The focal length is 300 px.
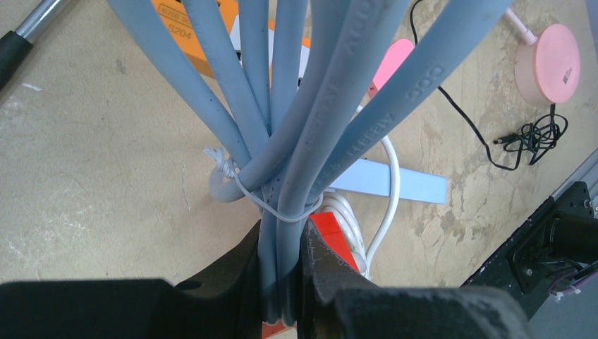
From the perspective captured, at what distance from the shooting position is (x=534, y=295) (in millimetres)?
426

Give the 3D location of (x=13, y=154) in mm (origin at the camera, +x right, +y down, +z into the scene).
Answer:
(-185, -11, 191)

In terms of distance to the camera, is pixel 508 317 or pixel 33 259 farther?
pixel 33 259

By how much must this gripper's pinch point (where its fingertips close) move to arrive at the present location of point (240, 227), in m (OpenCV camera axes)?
(-0.045, 0.022, 0.107)

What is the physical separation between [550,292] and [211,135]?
1.725ft

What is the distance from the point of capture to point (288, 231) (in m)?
0.097

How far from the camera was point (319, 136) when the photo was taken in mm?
70

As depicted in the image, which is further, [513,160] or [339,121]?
[513,160]

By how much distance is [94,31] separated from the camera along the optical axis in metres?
0.206

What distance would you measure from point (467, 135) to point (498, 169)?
0.075m

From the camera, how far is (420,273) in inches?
13.56

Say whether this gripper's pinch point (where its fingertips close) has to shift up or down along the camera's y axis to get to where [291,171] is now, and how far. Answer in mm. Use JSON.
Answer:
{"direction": "up", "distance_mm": 24}

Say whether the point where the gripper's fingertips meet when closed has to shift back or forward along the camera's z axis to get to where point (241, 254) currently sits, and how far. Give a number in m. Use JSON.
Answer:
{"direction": "back", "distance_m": 0.051}

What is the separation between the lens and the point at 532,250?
416 millimetres

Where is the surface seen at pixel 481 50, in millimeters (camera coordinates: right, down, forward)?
(219, -150, 370)

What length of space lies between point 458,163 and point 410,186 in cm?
12.1

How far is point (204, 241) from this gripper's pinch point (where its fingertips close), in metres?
0.123

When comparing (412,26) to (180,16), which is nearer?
(180,16)

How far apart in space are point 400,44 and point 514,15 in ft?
0.635

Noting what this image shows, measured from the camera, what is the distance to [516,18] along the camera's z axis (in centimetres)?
37.2

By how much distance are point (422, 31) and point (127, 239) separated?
1.141 feet

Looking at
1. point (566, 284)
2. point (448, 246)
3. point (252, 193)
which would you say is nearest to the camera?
point (252, 193)

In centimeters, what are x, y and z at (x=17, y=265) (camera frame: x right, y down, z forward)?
(-18.6, 6.1, 19.4)

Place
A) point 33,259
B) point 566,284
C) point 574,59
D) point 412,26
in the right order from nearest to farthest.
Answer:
1. point 33,259
2. point 412,26
3. point 574,59
4. point 566,284

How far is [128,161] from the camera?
0.715ft

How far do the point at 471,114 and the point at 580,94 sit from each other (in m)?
0.255

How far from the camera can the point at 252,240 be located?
111 mm
